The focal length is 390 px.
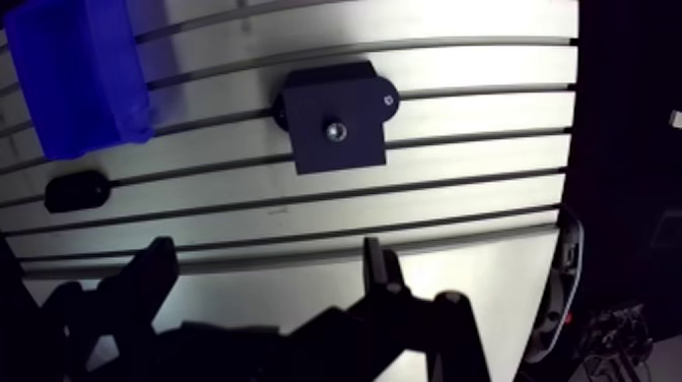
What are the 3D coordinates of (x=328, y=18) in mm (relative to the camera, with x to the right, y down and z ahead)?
(-8, -163, 319)

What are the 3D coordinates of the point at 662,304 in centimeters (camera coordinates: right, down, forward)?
(230.7, 72.8, 196.9)

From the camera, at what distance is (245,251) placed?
45.2 centimetres

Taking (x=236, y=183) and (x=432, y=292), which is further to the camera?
(x=432, y=292)

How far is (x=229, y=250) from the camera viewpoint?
45.1 cm

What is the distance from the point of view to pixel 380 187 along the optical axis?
0.417 m

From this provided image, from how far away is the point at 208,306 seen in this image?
1.592 feet

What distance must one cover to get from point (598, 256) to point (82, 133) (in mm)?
2177

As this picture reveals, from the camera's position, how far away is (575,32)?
1.037 feet

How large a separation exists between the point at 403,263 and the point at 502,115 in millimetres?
202

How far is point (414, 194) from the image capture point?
41.4 cm

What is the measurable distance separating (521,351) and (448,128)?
1.339 ft

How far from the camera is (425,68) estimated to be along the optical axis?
344mm

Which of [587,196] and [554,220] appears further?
[587,196]

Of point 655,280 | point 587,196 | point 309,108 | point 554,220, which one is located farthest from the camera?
point 655,280

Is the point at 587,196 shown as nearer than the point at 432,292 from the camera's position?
No

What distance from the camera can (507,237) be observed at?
438mm

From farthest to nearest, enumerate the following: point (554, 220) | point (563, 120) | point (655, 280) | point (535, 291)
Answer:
point (655, 280) → point (535, 291) → point (554, 220) → point (563, 120)

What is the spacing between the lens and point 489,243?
1.439 feet

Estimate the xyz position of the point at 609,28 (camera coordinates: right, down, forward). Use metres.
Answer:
(1.077, -0.683, 1.146)

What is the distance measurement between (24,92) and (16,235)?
0.307m

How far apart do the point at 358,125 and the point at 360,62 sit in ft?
0.244

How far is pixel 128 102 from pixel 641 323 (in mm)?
2697
